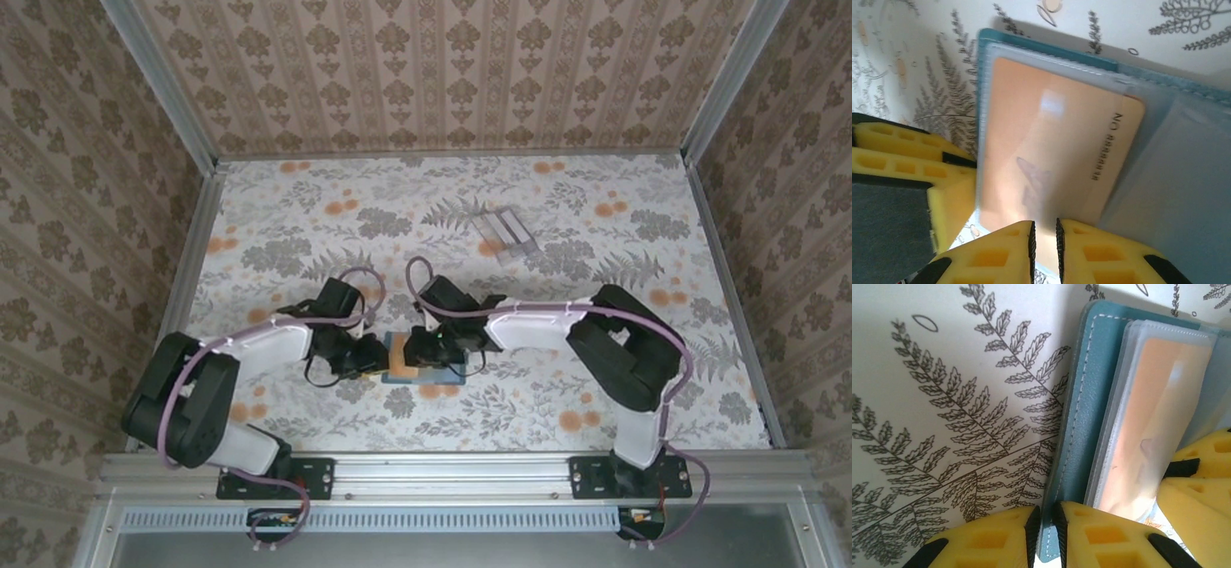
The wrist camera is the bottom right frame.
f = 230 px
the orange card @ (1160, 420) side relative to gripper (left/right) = Right
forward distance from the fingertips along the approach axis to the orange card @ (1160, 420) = 11 millimeters
